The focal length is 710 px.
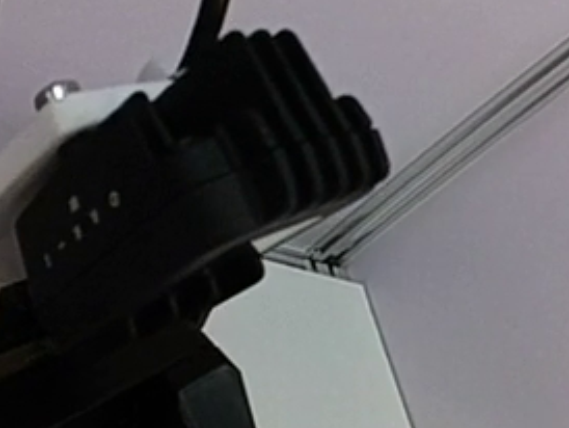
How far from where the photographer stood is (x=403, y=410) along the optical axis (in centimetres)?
75.6

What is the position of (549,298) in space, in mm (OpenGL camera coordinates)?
(260, -81, -661)

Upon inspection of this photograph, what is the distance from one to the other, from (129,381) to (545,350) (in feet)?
1.959

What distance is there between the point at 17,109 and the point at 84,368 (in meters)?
0.528

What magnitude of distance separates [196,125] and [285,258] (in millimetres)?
771

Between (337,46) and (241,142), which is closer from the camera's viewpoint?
(241,142)

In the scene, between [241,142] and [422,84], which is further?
[422,84]

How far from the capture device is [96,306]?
0.311 feet

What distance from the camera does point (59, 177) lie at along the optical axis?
0.092 m

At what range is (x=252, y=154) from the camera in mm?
78

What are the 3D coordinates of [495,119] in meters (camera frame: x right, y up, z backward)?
(0.225, 0.105, -0.742)

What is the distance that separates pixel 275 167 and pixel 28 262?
4.5 cm

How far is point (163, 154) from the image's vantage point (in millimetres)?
80

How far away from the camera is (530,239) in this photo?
69.2 centimetres

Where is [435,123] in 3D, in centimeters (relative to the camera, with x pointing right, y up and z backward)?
(16.1, 9.9, -75.7)

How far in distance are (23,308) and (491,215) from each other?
660 mm

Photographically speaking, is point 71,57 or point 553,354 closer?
point 71,57

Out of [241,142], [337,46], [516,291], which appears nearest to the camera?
[241,142]

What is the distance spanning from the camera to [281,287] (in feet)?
2.463

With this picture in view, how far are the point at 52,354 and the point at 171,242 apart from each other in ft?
0.214

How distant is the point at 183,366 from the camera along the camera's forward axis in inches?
5.74

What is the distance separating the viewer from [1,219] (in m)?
0.106

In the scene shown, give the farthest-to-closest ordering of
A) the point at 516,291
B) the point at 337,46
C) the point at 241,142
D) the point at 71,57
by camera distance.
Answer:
the point at 516,291 > the point at 337,46 > the point at 71,57 > the point at 241,142
